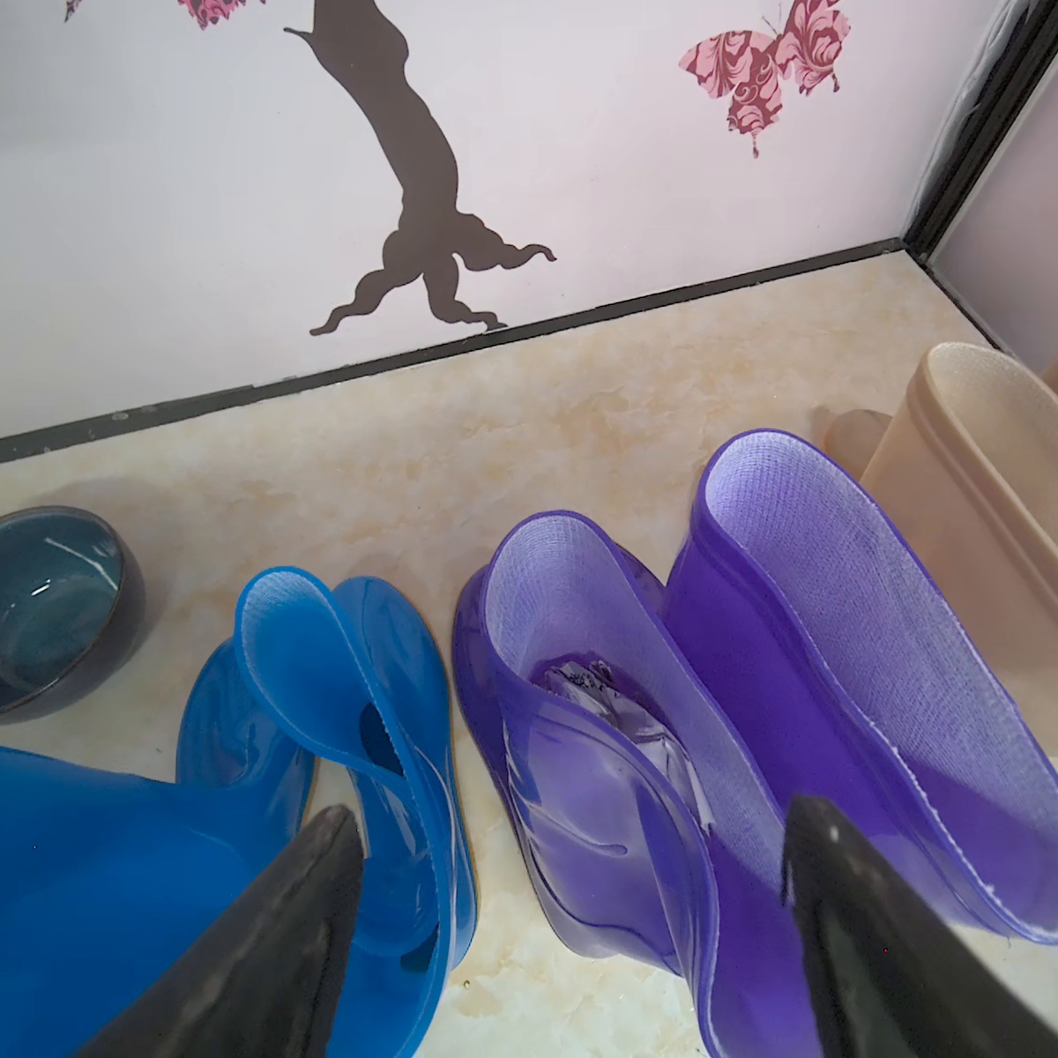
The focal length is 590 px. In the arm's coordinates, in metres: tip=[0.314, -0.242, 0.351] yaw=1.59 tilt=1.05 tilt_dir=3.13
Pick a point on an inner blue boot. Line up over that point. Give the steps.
Inner blue boot: at (352, 659)
Where the gripper would land: (540, 903)
Gap right in the image ≈ -0.063 m
Gap up in the image ≈ 0.055 m
Image right, in the arm's axes = (cos(yaw), sin(yaw)) = (cos(1.59), sin(1.59)) = (-0.019, 1.000)
Image up, in the arm's axes = (-sin(yaw), cos(yaw)) = (-1.000, -0.019)
Move = gap right × image right + gap up × image up = -0.063 × (-0.019, 1.000) + 0.055 × (-1.000, -0.019) = (-0.054, -0.064) m
New position = tip + move = (0.314, -0.242) + (-0.054, -0.064) = (0.260, -0.306) m
Length of the move = √((-0.054)² + (-0.064)²) = 0.084 m
Lined up already (within 0.02 m)? 0.084 ≥ 0.02, so no
